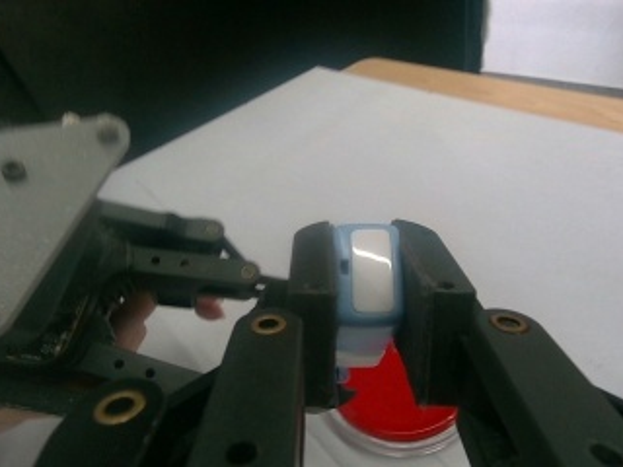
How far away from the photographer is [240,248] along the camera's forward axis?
1.079 feet

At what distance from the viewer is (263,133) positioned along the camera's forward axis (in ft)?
1.54

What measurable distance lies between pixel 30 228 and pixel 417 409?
0.17 meters

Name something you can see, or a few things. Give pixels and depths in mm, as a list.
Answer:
- round red dish (398,407): 194 mm
- white table (596,216): 270 mm

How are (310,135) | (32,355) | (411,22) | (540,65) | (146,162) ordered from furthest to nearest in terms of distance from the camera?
(540,65) > (411,22) > (146,162) > (310,135) > (32,355)

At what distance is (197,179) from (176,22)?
77.0 centimetres

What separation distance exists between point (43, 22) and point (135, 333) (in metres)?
1.03

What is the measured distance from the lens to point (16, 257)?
0.293 feet

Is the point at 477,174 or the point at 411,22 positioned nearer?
the point at 477,174

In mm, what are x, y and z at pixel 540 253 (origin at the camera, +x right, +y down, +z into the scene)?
(142, 13, 258)

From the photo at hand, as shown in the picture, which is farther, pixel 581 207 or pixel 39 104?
pixel 39 104

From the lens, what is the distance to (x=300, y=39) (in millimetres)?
1104

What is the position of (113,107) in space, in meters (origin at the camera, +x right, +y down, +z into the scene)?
(-0.492, -0.313, 1.063)

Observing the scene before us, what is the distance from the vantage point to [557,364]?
2.35 inches

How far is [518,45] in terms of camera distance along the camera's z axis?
1.54 m

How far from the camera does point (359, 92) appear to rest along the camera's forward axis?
1.638 ft

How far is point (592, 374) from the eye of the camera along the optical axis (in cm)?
19.6

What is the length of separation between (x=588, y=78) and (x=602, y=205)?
4.904 feet
